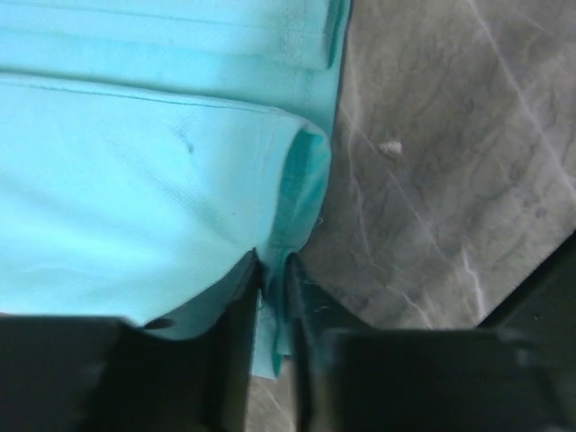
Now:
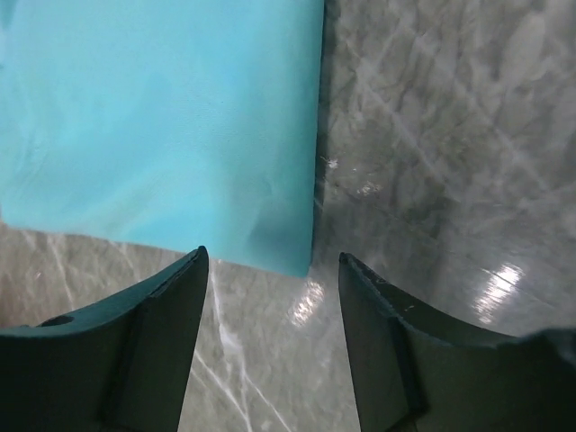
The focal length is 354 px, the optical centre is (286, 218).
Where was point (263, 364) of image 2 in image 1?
out of view
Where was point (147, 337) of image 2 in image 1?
on the gripper
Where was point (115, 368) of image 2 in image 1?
on the gripper
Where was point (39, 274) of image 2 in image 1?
out of view
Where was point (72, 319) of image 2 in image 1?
on the gripper
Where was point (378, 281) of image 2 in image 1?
on the gripper
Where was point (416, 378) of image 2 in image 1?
on the gripper
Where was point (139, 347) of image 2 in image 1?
on the gripper
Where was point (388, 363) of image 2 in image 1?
on the gripper
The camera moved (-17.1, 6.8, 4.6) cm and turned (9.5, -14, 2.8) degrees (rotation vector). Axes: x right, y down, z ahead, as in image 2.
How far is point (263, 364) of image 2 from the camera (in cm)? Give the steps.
Match in image 1: out of view, so can't triangulate
Depth: about 20.5 cm
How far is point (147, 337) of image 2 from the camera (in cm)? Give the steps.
Match in image 1: it moves with the camera, so can't triangulate
Depth: about 8.8 cm
